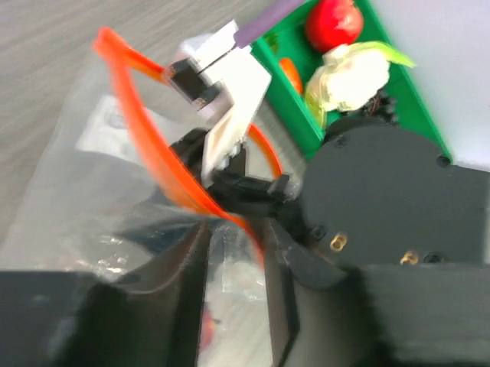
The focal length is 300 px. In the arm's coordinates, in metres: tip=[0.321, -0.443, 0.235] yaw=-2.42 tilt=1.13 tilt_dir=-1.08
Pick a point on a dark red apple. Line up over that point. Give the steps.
Dark red apple: pixel (334, 23)
Spot straight below the gripper: (238, 221)
Offset right in the image ≈ 0.215 m
Offset up in the image ≈ 0.299 m
Image right, in the arm's axes = (cos(yaw), sin(yaw)) = (cos(-2.42), sin(-2.42)) = (-0.751, -0.661)
Image up, in the arm's axes = (-sin(yaw), cos(yaw)) = (0.661, -0.751)
Move = offset right · image right + offset up · image up = 0.215 · (-0.751, -0.661) + 0.299 · (0.661, -0.751) = (0.036, -0.367) m
Goal = tip + move = (0.321, -0.443) + (0.036, -0.367) = (0.357, -0.810) m
Length of the move = √(0.036² + (-0.367)²) = 0.369 m
Lined up to begin with (within 0.02 m)? 0.369 ≥ 0.02, so no
